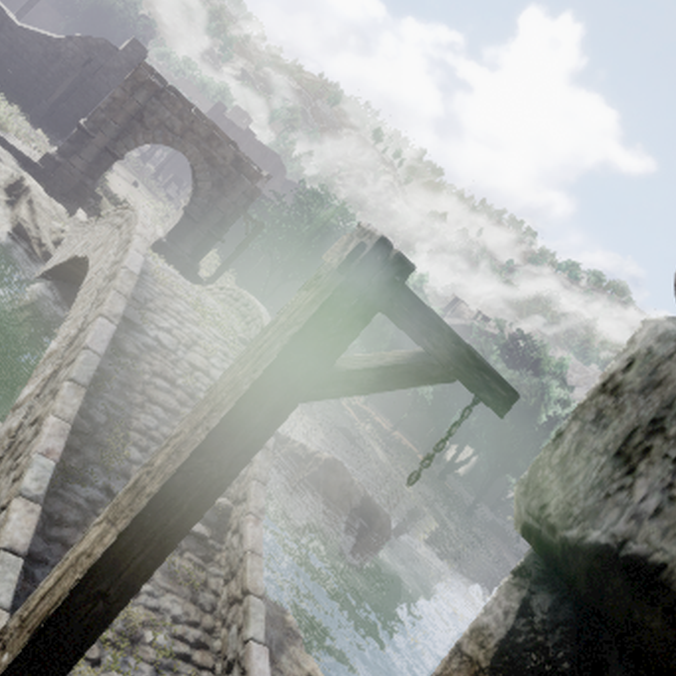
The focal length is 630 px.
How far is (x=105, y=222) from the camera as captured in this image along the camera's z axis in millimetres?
17594

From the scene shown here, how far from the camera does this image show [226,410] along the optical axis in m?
3.16

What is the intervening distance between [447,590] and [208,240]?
66.0ft

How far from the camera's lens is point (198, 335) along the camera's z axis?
1426 cm

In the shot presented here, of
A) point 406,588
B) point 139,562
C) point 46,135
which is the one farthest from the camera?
point 46,135

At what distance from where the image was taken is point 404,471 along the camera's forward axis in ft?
131

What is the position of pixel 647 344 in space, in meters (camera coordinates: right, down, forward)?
(0.66, 0.01, 1.32)

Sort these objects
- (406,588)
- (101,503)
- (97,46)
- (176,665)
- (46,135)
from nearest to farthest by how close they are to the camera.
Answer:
(176,665) → (101,503) → (406,588) → (46,135) → (97,46)

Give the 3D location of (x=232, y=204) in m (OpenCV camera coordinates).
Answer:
(-4.83, -6.31, 29.14)

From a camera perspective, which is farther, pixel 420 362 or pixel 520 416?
pixel 520 416

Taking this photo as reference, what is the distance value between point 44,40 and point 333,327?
3803 cm

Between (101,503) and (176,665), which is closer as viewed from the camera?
(176,665)

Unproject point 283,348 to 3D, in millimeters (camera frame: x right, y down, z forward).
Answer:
(-250, 29, 3119)

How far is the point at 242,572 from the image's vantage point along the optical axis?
1095 cm

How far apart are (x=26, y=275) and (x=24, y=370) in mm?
4307

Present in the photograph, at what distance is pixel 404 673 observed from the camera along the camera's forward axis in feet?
69.2

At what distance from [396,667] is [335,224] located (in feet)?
82.0

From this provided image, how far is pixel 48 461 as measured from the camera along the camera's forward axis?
9114 mm

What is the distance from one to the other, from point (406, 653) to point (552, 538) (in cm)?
2355

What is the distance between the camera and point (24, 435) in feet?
33.2

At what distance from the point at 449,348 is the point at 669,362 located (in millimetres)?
2289

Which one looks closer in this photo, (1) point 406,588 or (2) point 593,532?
(2) point 593,532

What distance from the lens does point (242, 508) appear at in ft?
39.2
